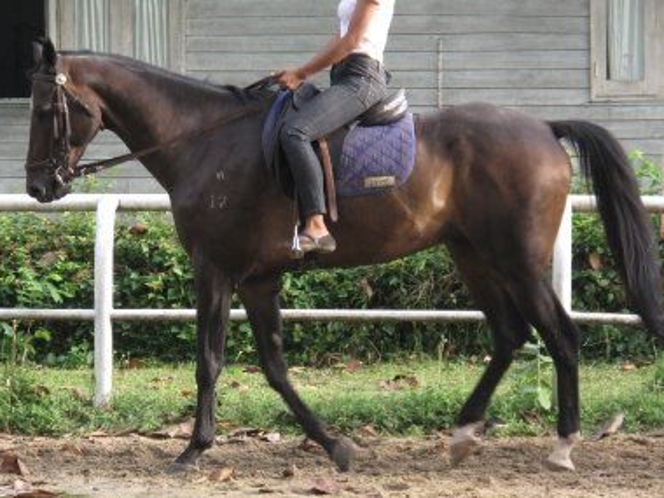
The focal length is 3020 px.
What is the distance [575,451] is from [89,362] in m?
6.88

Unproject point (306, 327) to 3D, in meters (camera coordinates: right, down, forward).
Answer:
(-0.18, 0.56, 21.39)

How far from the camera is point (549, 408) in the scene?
1607 centimetres

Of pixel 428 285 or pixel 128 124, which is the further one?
pixel 428 285

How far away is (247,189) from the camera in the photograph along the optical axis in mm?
14872

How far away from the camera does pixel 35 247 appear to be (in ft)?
72.7

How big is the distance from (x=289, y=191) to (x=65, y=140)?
48.4 inches

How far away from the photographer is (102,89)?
15341 millimetres

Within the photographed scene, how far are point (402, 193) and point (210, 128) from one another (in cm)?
108

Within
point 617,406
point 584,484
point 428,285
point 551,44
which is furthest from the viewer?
point 551,44

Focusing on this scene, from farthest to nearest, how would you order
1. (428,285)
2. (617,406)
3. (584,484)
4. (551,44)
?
(551,44) → (428,285) → (617,406) → (584,484)

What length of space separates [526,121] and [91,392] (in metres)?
3.64

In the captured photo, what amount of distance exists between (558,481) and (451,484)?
0.54 meters

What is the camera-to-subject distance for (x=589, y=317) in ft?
52.6

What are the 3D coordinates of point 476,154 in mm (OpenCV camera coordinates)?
(711, -465, 14915)

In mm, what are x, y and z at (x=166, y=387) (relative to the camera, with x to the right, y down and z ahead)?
(-1043, 872, 19100)

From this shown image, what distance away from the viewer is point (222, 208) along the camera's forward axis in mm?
14872

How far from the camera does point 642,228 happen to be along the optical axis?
1516 centimetres

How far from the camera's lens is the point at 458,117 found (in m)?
15.1

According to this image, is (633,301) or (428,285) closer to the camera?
(633,301)

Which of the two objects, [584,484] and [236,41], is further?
[236,41]

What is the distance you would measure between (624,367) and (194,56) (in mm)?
8653

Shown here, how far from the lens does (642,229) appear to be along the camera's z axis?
49.7 ft
